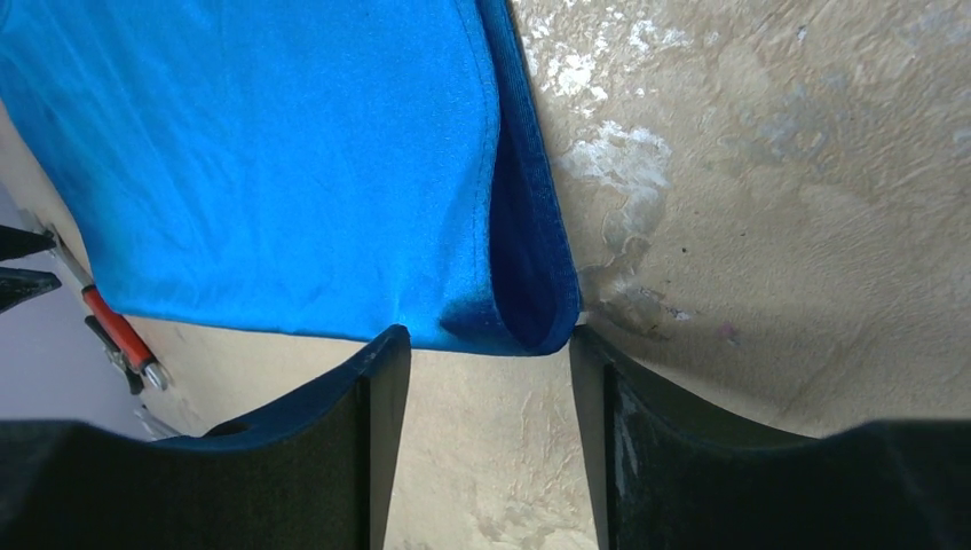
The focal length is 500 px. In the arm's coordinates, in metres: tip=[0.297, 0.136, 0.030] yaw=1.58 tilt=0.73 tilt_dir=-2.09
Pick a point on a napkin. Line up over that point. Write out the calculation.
Napkin: pixel (263, 172)
Going straight down, the gripper lands at: (490, 333)
Gap right in the image ≈ -0.132 m
Gap up in the image ≈ 0.020 m
Image right, in the arm's axes = (cos(yaw), sin(yaw)) = (cos(1.58), sin(1.58)) = (-0.009, 1.000)
Image up, in the arm's axes = (-sin(yaw), cos(yaw)) = (-1.000, -0.009)
Move = gap right × image right + gap up × image up = -0.132 × (-0.009, 1.000) + 0.020 × (-1.000, -0.009) = (-0.019, -0.132) m
Target = tip + move = (0.297, 0.136) + (-0.019, -0.132) = (0.278, 0.004) m
Distance to move = √((-0.019)² + (-0.132)²) = 0.133 m
Lined up to begin with (within 0.02 m)? 0.133 ≥ 0.02, so no
